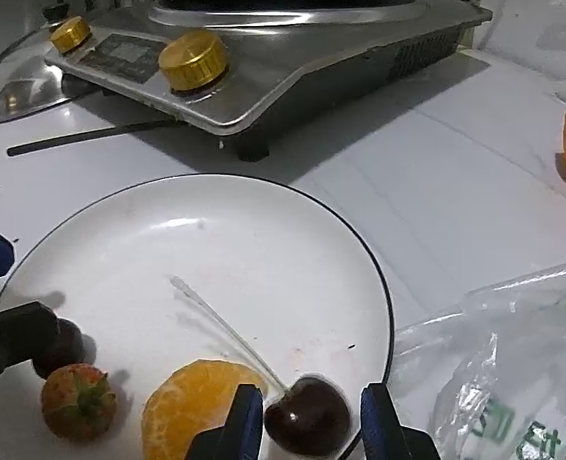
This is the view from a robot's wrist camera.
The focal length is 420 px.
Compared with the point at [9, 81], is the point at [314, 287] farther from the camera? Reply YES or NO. NO
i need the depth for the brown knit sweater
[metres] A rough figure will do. Not found
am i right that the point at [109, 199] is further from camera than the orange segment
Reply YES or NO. YES
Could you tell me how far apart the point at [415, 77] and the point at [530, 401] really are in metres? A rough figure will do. About 0.36 m
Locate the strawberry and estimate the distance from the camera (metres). [77, 402], 0.13 m
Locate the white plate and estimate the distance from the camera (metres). [214, 234], 0.23 m
